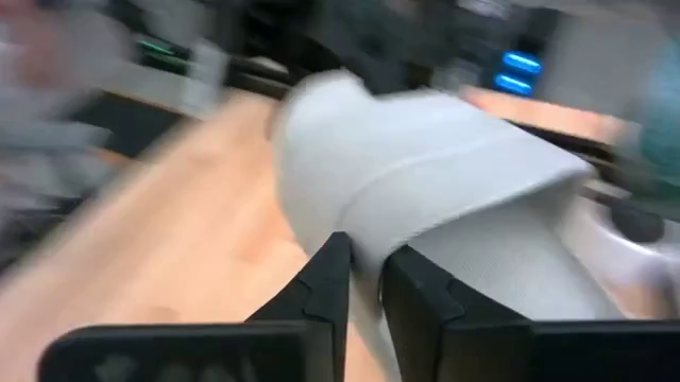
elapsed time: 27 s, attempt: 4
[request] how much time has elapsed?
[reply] 27 s
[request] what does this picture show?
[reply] a blurry close-up of a black gripper holding a folded piece of white material over a light wooden surface.
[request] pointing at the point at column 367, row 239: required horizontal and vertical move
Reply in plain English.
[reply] Needs 0.002 m left and 0.007 m up to point at the point at column 367, row 239.
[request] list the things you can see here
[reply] black gripper, white folded material, wooden surface, blue lights
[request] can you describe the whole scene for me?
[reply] two black gripper fingers are pinching a soft-looking white sheet or cloth above a pale wooden surface. the background is very blurry, with dark shapes and some glowing blue lights near the top. there's also something white and round with a dark spot off to the right.
